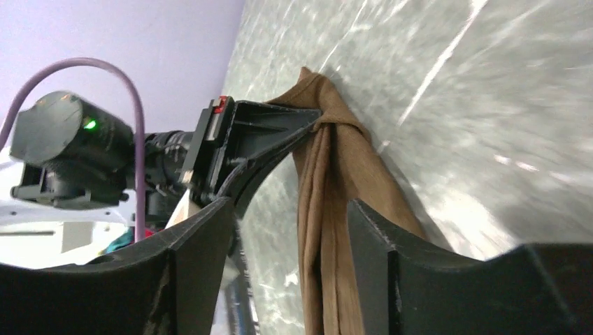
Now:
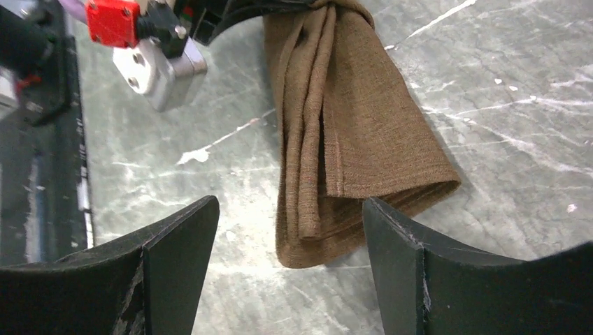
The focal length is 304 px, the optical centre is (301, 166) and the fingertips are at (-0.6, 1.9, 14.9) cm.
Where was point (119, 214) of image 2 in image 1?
[269, 328]
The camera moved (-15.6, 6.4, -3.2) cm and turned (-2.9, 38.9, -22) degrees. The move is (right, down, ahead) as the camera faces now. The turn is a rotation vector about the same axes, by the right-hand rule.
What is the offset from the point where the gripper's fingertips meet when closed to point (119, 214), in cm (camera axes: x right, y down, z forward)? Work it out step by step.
In image 1: (269, 328)
Lens distortion: small
With the camera's turn undone = (269, 328) rotated by (2.9, -38.9, 22) degrees = (-92, 297)
Parallax in x = -92 - 119 = -211 px
Pixels from centre = -92 - 301 = -393 px
Depth = (focal length * move right - pixels from centre * move ahead) / parallax = (304 * (-15.6) - (-393) * (-3.2)) / (-211) = (-4742.4 - 1257.6) / (-211) = -6000 / (-211) = 28.4 cm
Right of the camera: about -17.2 cm
Down from the camera: about 4.6 cm
Offset = (right, down, depth) - fingertips = (-17.2, 4.6, 28.4) - (-0.6, 1.9, 14.9) = (-16.6, 2.7, 13.5) cm
Between the fingers? no
